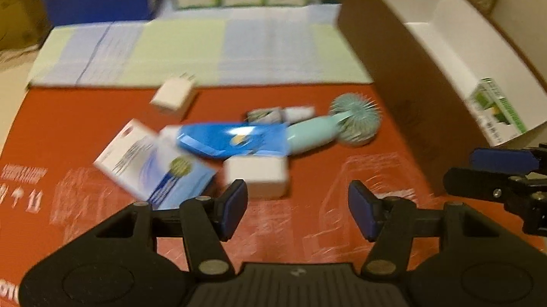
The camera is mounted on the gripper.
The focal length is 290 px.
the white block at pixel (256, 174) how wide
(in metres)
0.061 metres
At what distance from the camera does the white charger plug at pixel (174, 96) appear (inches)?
12.6 inches
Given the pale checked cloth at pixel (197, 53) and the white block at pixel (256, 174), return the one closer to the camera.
the white block
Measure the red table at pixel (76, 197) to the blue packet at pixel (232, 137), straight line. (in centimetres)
20.2 centimetres
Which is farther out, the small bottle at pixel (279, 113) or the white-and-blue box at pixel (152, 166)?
the small bottle
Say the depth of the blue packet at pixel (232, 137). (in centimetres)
30.1 centimetres
